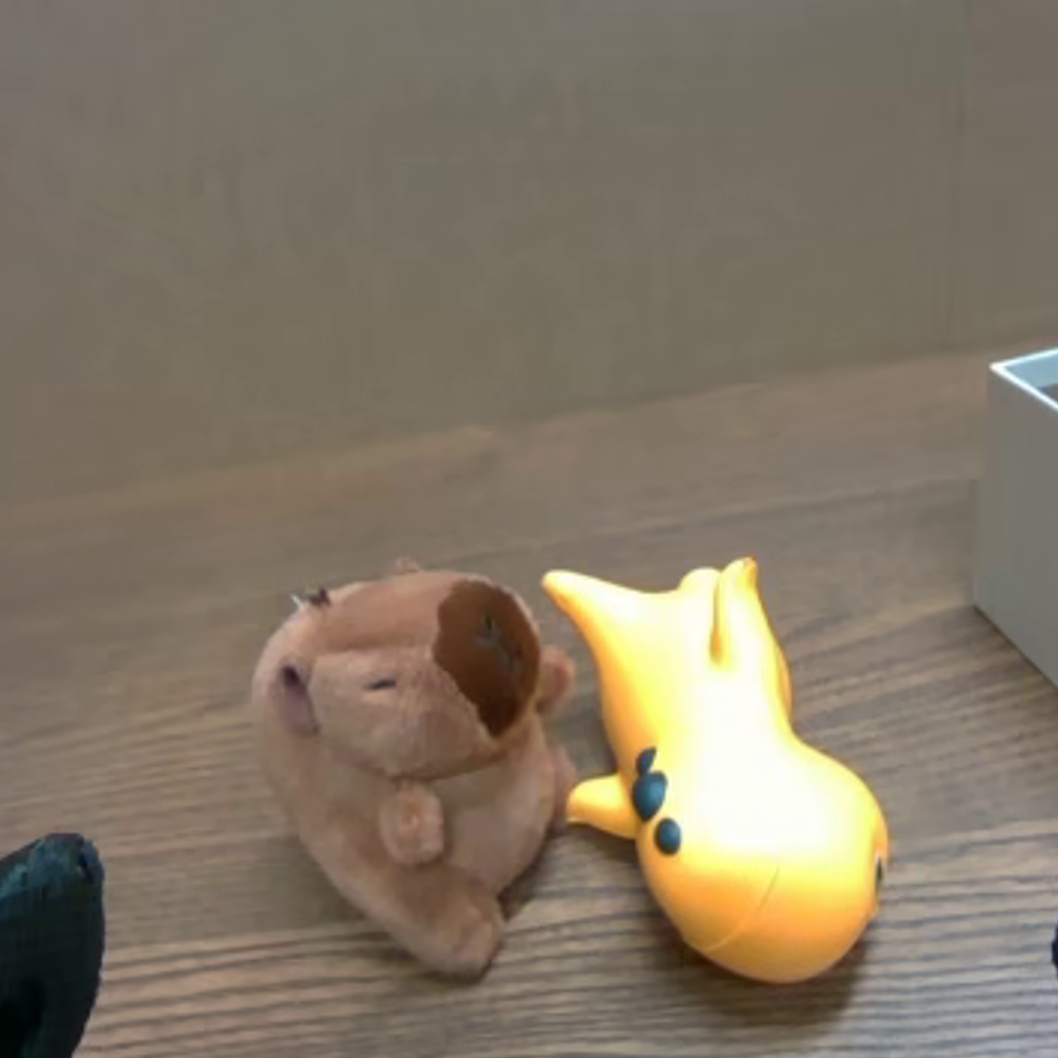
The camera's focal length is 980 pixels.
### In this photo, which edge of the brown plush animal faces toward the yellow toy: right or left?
Right

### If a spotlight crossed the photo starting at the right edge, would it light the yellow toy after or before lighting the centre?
Before

